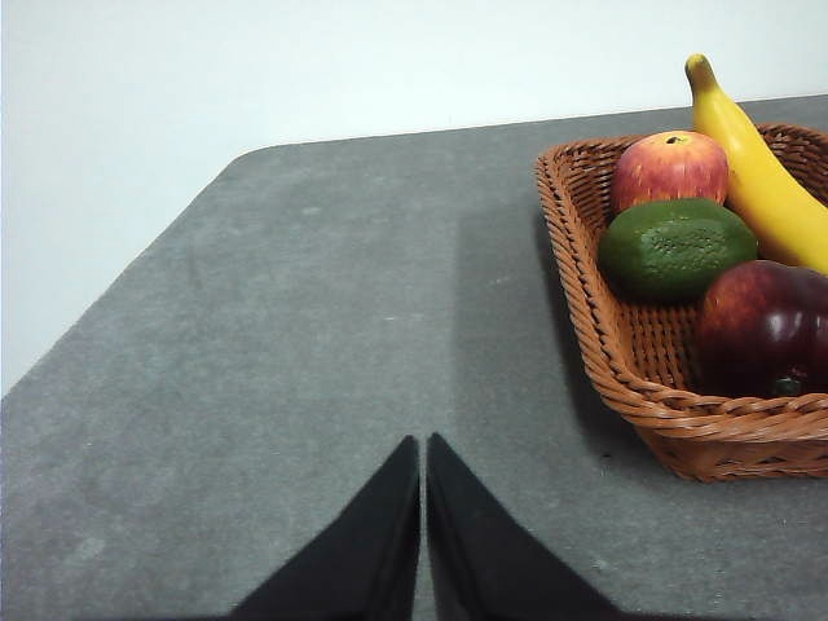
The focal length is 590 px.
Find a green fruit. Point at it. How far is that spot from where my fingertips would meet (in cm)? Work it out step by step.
Where the fingertips would meet: pixel (428, 452), depth ≈ 12.3 cm
Green fruit: pixel (663, 251), depth ≈ 30.8 cm
Forward = object depth - fingertip depth = 30.8 - 12.3 = 18.5 cm
Right of the fingertips ≈ 12.4 cm
Down from the fingertips ≈ -6.1 cm
Straight-line distance = √(forward² + right² + down²) = √(18.5² + 12.4² + (-6.1)²) = 23.1 cm
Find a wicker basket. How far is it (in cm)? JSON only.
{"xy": [573, 168], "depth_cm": 42.4}
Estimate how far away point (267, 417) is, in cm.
30.7
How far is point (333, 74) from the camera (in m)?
0.673
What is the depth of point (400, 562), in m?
0.093
